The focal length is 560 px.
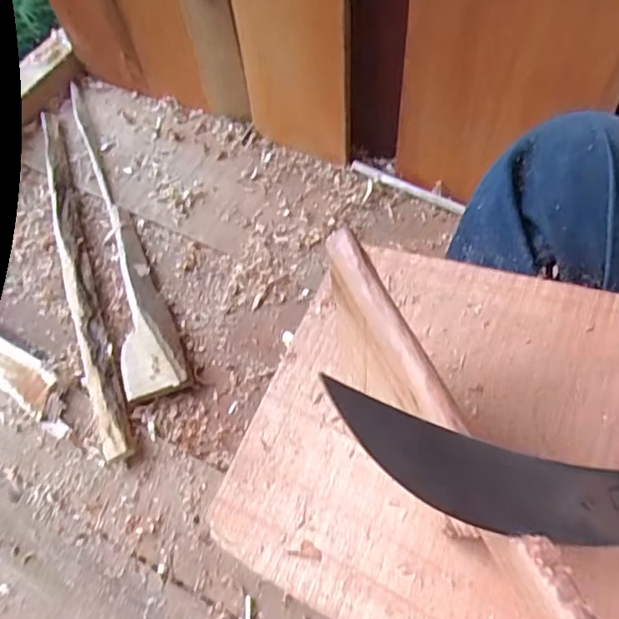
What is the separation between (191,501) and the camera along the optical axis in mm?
443

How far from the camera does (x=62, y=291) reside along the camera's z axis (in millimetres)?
552

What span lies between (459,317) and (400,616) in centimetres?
15.3

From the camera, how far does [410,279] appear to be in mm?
335

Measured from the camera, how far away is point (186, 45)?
1.922 feet

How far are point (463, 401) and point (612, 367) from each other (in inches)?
2.86

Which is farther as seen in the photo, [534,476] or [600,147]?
[600,147]

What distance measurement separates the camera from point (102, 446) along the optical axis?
461mm

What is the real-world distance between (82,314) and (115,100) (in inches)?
12.23

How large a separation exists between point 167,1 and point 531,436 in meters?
0.52

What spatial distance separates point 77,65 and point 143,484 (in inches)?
20.66

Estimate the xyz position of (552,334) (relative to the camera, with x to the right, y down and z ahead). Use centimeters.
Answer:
(12.6, 1.3, 28.9)

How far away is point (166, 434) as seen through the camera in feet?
1.55

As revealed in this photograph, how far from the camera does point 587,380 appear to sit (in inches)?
10.71

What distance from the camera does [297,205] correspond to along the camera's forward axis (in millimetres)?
581

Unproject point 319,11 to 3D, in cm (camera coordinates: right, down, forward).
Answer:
(0.8, -24.4, 46.1)

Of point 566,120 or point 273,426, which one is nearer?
point 273,426

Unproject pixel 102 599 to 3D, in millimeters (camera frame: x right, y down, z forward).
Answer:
(-154, 216, 417)

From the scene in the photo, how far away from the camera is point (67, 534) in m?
0.44

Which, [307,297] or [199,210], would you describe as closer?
[307,297]

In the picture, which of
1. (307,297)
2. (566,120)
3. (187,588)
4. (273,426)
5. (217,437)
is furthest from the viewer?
(307,297)

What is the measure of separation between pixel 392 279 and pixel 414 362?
6.28 inches

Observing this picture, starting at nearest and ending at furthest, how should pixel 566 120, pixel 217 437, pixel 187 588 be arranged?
pixel 566 120 → pixel 187 588 → pixel 217 437
